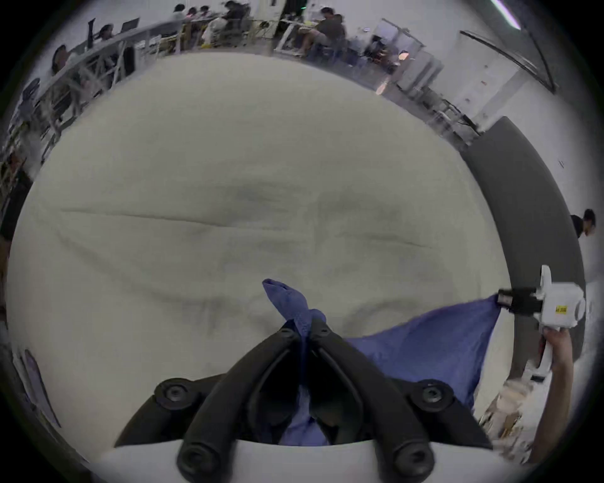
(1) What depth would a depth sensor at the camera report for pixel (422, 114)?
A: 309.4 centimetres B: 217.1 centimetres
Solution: A
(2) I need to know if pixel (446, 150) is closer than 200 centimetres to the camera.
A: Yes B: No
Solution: A
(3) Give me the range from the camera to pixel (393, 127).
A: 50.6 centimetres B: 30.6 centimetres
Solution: A
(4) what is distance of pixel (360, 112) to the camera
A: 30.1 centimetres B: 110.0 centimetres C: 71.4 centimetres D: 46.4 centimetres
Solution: D
